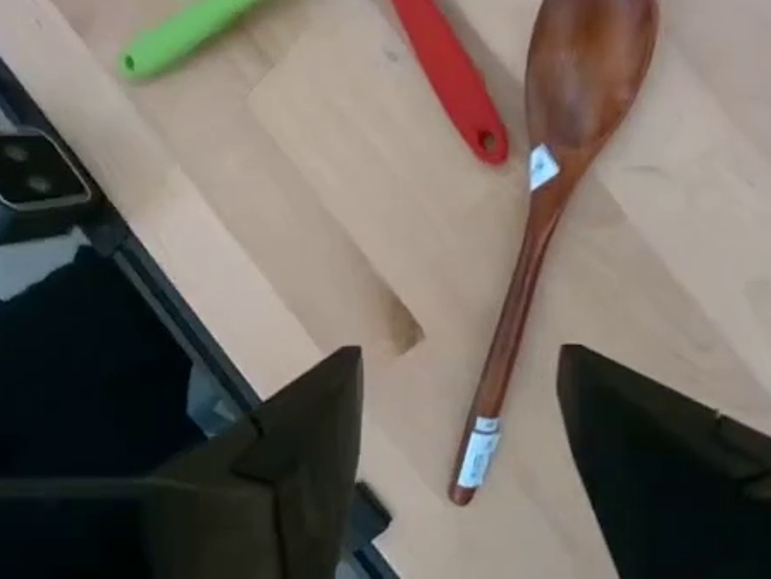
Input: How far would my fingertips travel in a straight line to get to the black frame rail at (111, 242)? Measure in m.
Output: Roughly 0.238 meters
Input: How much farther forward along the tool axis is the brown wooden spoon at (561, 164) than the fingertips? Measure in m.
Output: Roughly 0.114 meters
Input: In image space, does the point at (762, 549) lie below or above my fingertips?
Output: Below
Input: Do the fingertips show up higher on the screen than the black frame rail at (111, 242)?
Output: No
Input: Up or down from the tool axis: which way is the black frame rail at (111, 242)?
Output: Down
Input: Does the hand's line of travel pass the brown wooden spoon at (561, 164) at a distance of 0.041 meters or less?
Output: No
